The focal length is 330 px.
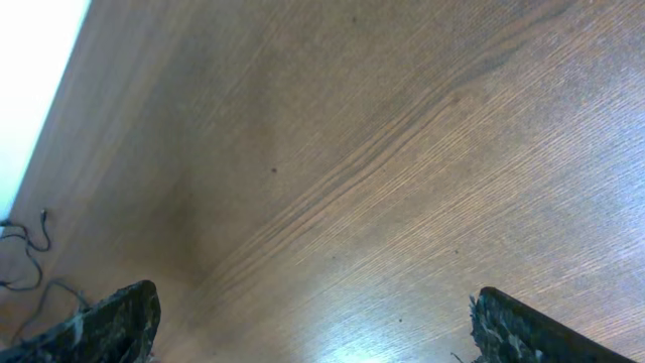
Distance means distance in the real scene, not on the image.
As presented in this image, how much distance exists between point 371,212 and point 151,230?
0.34m

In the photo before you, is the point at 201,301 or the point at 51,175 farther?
the point at 51,175

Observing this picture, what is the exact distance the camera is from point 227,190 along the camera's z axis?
41.5cm

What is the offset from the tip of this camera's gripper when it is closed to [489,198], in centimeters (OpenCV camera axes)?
(15.3, -1.9, 19.9)

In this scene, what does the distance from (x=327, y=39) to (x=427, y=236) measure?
0.22 m

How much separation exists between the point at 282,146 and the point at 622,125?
0.30 metres

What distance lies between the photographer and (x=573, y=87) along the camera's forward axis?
0.827 feet

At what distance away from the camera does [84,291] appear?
61.2cm

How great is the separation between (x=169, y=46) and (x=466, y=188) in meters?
0.38

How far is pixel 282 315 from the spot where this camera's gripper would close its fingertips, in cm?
36.1

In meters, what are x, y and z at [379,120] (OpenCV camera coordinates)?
(0.058, -0.059, 0.319)

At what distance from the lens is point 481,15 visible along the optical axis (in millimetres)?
266

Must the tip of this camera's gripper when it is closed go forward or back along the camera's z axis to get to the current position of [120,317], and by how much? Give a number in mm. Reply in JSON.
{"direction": "back", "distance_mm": 18}

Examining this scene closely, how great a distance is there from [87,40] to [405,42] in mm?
445

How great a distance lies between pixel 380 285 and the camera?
1.175 feet

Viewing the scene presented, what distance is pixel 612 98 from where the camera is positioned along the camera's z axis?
0.24 metres

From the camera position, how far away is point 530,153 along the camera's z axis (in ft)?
0.90

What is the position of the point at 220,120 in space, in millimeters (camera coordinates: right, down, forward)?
(-121, -73, 396)

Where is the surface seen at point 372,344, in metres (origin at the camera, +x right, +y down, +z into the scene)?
(0.061, 0.190, 0.379)

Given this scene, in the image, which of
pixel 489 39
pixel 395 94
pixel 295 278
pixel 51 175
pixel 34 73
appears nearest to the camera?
pixel 489 39

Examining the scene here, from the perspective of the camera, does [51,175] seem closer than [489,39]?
No

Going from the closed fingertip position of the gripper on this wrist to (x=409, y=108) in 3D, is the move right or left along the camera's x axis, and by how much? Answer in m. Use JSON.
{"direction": "right", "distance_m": 0.084}

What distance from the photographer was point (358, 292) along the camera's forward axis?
0.37m

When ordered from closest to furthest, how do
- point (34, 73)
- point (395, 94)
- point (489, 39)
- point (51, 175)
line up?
1. point (489, 39)
2. point (395, 94)
3. point (34, 73)
4. point (51, 175)

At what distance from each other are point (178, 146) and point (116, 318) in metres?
0.39

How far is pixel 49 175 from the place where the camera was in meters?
0.57
